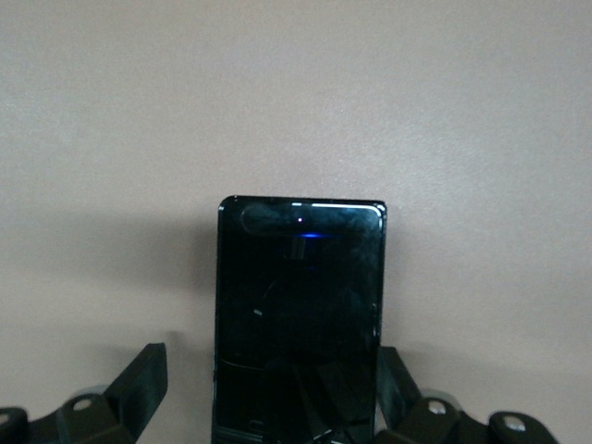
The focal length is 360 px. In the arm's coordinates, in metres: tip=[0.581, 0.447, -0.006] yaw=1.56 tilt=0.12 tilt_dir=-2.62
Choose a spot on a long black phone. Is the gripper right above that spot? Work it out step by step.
Long black phone: at (298, 319)
Going straight down, the gripper lands at: (274, 353)
Offset right in the image ≈ 0.013 m
Offset up in the image ≈ 0.022 m
Image right, in the arm's axes = (cos(yaw), sin(yaw)) = (cos(1.56), sin(1.56)) = (0.011, 1.000)
Image up, in the arm's axes = (-sin(yaw), cos(yaw)) = (-1.000, 0.011)
Move = offset right · image right + offset up · image up = 0.013 · (0.011, 1.000) + 0.022 · (-1.000, 0.011) = (-0.022, 0.013) m
Target = tip + move = (0.581, 0.447) + (-0.022, 0.013) = (0.559, 0.460) m
Distance to move = √((-0.022)² + 0.013²) = 0.026 m
Lined up (within 0.02 m)? 0.026 ≥ 0.02, so no
